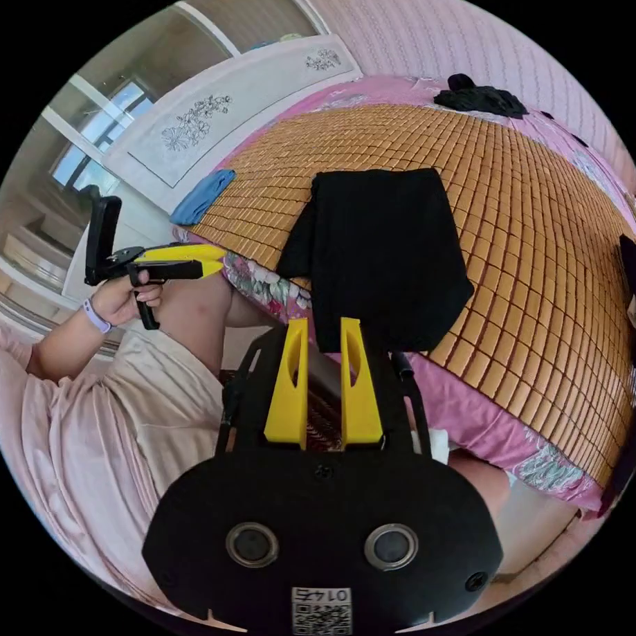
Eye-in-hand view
Input: Check: the spot at x=197, y=212 nearer than 66 centimetres to camera? Reply YES or NO.
Output: YES
Input: What's the difference between how far the spot at x=361, y=167 is and how far the spot at x=297, y=463 is from the camera? A rough figure will do.
Output: 18 centimetres
Input: I'm trying to figure out if the spot at x=207, y=207 or the spot at x=416, y=181 is closer to the camera. Which?
Output: the spot at x=416, y=181
